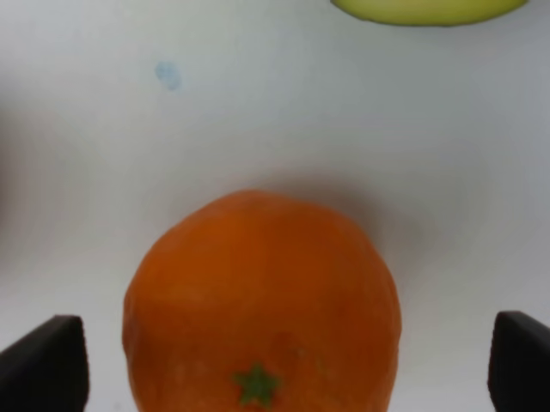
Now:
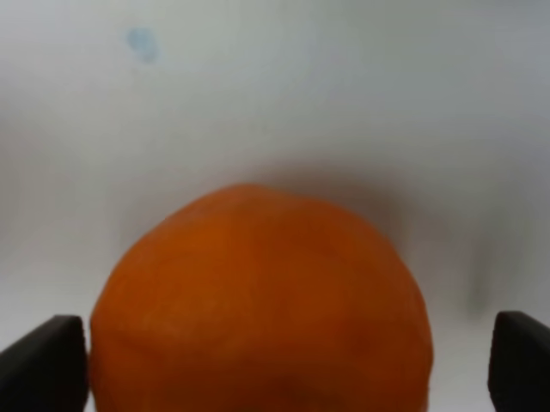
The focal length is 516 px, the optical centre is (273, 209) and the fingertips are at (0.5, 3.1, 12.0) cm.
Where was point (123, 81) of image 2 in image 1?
[150, 106]
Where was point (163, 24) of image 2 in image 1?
[185, 59]
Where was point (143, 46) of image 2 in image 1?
[169, 77]
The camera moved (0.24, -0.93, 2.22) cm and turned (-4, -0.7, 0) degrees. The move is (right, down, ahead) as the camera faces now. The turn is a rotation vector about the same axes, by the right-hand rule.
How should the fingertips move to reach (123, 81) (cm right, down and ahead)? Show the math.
In image 1: (150, 106)
Lens distortion: small
Corrected for the turn = (150, 106) rotated by (4, 0.7, 0) degrees = (155, 68)
Parallax in x = 155 - 123 = 32 px
Pixels from centre = 155 - 273 = -118 px
Depth = (focal length * move right - pixels from centre * move ahead) / parallax = (516 * 0.24 - (-118) * 2.22) / 32 = (123.84 - (-261.96)) / 32 = 385.8 / 32 = 12.1 cm
Right of the camera = (x - centre x) * depth / focal length = (123 - 273) * 12.1 / 516 = -3.5 cm
Down from the camera = (y - centre y) * depth / focal length = (81 - 209) * 12.1 / 516 = -3.0 cm
From the fingertips = (right, down, depth) - fingertips = (-3.5, -3.0, 12.1) - (0.5, 3.1, 12.0) = (-4.0, -6.1, 0.1) cm
If I closed now, would that point be between the fingertips? no
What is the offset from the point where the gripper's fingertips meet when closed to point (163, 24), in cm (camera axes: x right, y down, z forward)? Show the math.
In image 1: (185, 59)
Lens distortion: small
Corrected for the turn = (185, 59) rotated by (4, 0.7, 0) degrees = (190, 19)
Parallax in x = 190 - 163 = 27 px
Pixels from centre = 190 - 273 = -83 px
Depth = (focal length * move right - pixels from centre * move ahead) / parallax = (516 * 0.24 - (-83) * 2.22) / 27 = (123.84 - (-184.26)) / 27 = 308.1 / 27 = 11.4 cm
Right of the camera = (x - centre x) * depth / focal length = (163 - 273) * 11.4 / 516 = -2.4 cm
Down from the camera = (y - centre y) * depth / focal length = (24 - 209) * 11.4 / 516 = -4.1 cm
From the fingertips = (right, down, depth) - fingertips = (-2.4, -4.1, 11.4) - (0.5, 3.1, 12.0) = (-2.9, -7.2, -0.6) cm
If I closed now, would that point be between the fingertips? no
